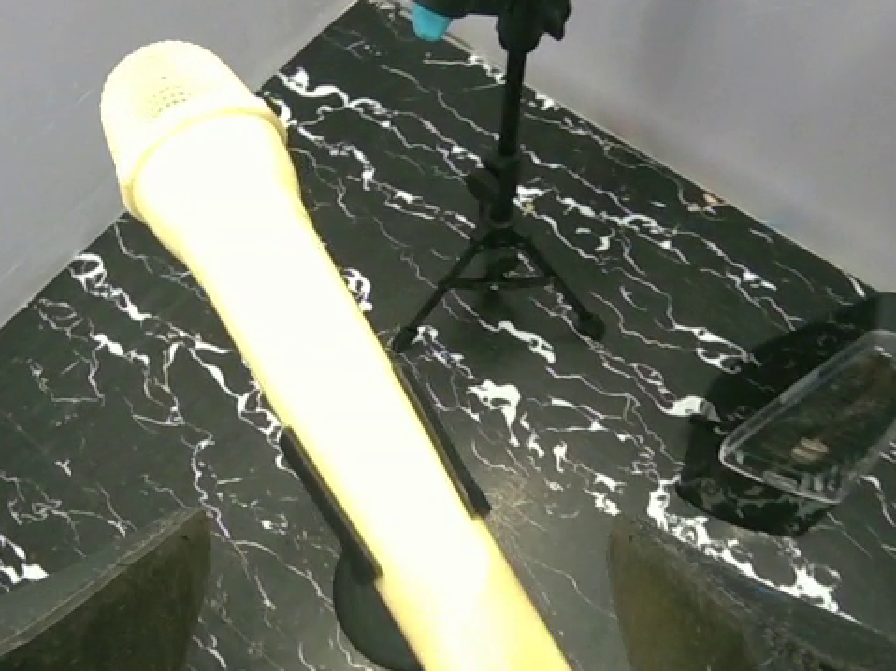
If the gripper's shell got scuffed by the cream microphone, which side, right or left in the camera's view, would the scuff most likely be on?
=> Left
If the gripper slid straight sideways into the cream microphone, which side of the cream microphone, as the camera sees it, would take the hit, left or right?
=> Right
